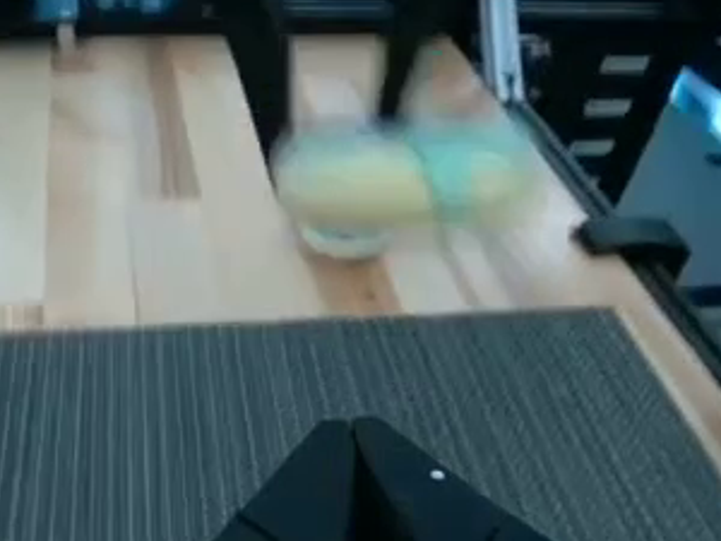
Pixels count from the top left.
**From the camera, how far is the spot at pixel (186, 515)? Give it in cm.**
28.9

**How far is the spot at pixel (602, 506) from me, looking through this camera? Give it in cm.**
32.5

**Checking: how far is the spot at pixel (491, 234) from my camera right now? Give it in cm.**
46.5

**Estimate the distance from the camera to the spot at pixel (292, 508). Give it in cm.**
7.5

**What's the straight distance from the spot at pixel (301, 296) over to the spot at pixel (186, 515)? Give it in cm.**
13.9

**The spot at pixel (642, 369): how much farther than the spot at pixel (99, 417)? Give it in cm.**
7.5

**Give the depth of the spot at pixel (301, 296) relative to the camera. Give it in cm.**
39.7

